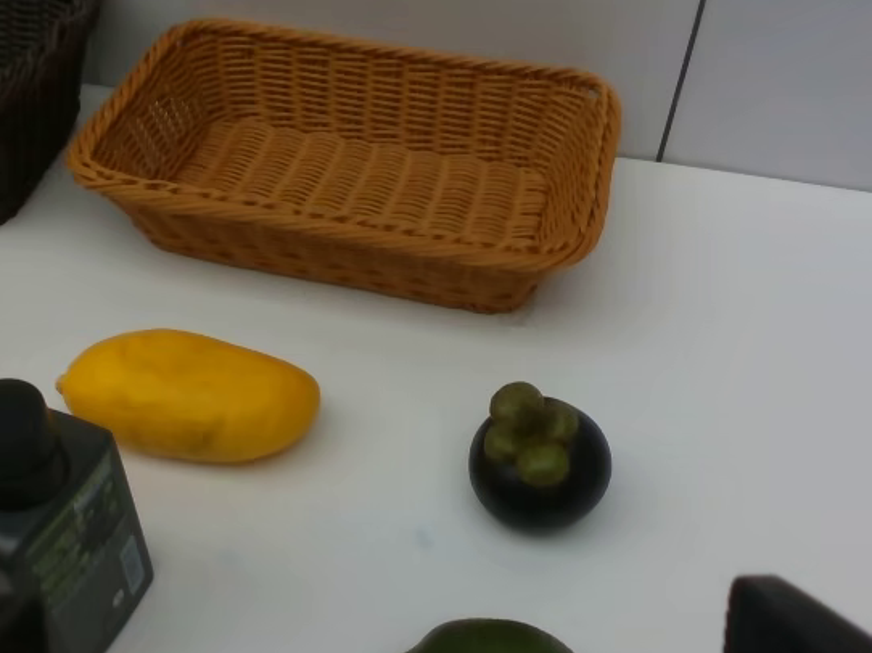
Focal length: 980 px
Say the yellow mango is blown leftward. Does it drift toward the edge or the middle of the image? The edge.
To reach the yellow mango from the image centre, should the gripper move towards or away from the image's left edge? Towards.
